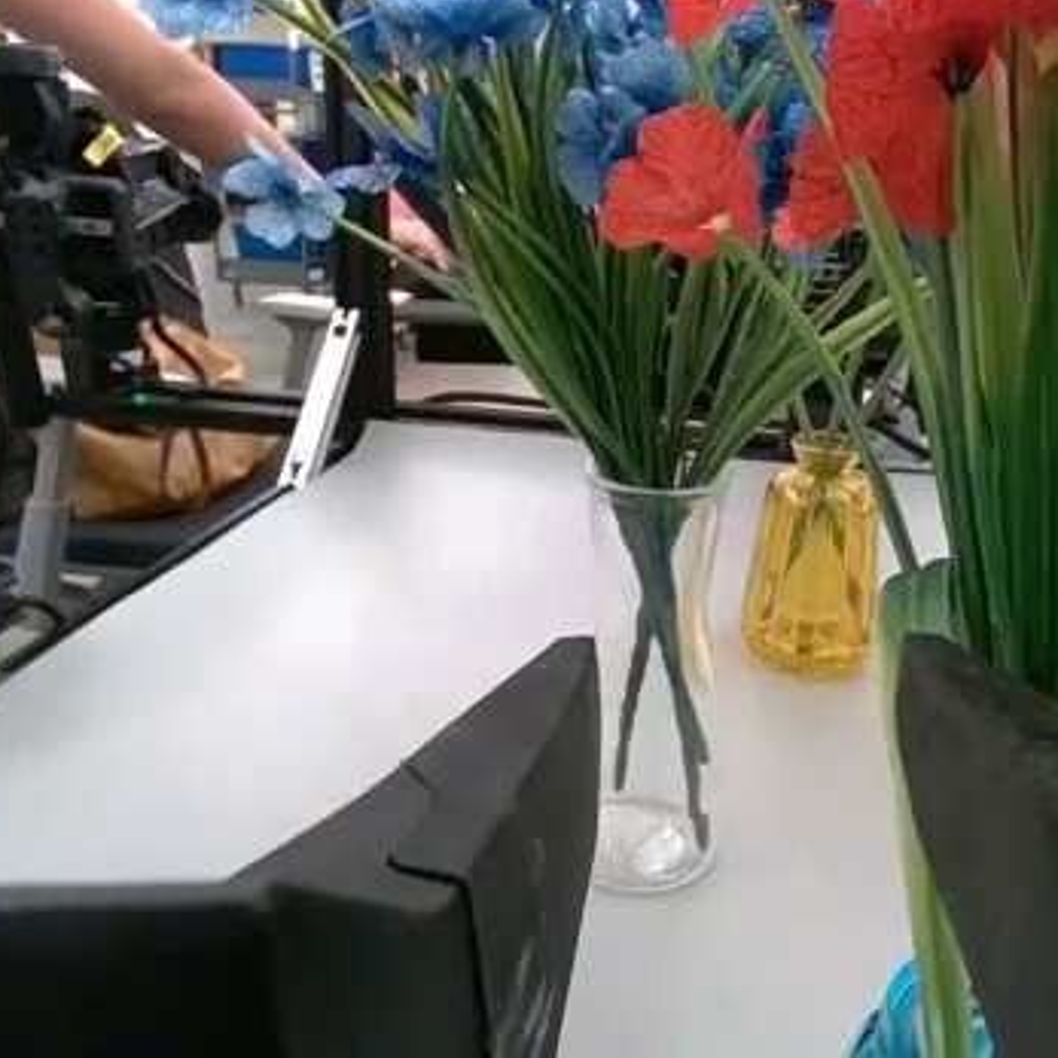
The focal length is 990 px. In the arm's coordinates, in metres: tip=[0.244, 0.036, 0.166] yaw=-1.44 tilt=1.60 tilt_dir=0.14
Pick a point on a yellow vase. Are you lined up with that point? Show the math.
Yellow vase: at (809, 586)
Going straight down, the gripper lands: below the image
Offset right in the image ≈ 0.068 m
Offset up in the image ≈ 0.335 m
Image right, in the arm's axes = (cos(yaw), sin(yaw)) = (cos(-1.44), sin(-1.44)) = (0.130, -0.991)
Image up, in the arm's axes = (-sin(yaw), cos(yaw)) = (0.991, 0.130)
Move = offset right * image right + offset up * image up = 0.068 * (0.130, -0.991) + 0.335 * (0.991, 0.130) = (0.341, -0.024) m
Goal = tip + move = (0.244, 0.036) + (0.341, -0.024) = (0.585, 0.012) m
Length of the move = sqrt(0.341^2 + (-0.024)^2) = 0.342 m
Lined up (within 0.02 m)? 0.342 >= 0.02, so no
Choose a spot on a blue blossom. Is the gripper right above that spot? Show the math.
Blue blossom: at (178, 7)
Going straight down, the gripper lands: below the image
Offset right in the image ≈ -0.126 m
Offset up in the image ≈ 0.155 m
Image right, in the arm's axes = (cos(yaw), sin(yaw)) = (cos(-1.44), sin(-1.44)) = (0.130, -0.991)
Image up, in the arm's axes = (-sin(yaw), cos(yaw)) = (0.991, 0.130)
Move = offset right * image right + offset up * image up = -0.126 * (0.130, -0.991) + 0.155 * (0.991, 0.130) = (0.137, 0.145) m
Goal = tip + move = (0.244, 0.036) + (0.137, 0.145) = (0.381, 0.181) m
Length of the move = sqrt(0.137^2 + 0.145^2) = 0.199 m
Lined up (within 0.02 m)? 0.199 >= 0.02, so no
